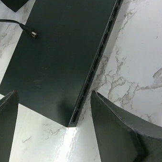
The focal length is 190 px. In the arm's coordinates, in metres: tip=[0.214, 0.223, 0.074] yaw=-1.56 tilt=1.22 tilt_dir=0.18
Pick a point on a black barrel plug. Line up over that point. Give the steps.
Black barrel plug: pixel (29, 32)
Spot straight below the gripper: (71, 103)
Offset right in the image ≈ -0.046 m
Offset up in the image ≈ 0.086 m
Image right, in the arm's axes = (cos(yaw), sin(yaw)) = (cos(-1.56), sin(-1.56)) = (0.011, -1.000)
Image up, in the arm's axes = (-sin(yaw), cos(yaw)) = (1.000, 0.011)
Move = offset right · image right + offset up · image up = -0.046 · (0.011, -1.000) + 0.086 · (1.000, 0.011) = (0.085, 0.047) m
Target = tip + move = (0.214, 0.223) + (0.085, 0.047) = (0.299, 0.270) m
Length of the move = √(0.085² + 0.047²) = 0.097 m
Lined up already (within 0.02 m)? 0.097 ≥ 0.02, so no
